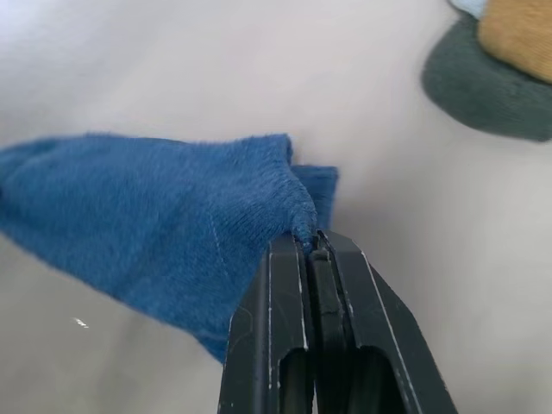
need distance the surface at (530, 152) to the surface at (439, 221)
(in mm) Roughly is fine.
52
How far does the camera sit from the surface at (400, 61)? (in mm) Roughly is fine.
181
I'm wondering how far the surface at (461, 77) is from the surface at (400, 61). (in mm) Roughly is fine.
33
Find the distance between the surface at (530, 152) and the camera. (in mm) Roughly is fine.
144
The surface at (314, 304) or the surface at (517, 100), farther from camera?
surface at (517, 100)
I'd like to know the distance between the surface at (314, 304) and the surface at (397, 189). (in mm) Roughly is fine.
98
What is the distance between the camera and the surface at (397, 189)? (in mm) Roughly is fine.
148
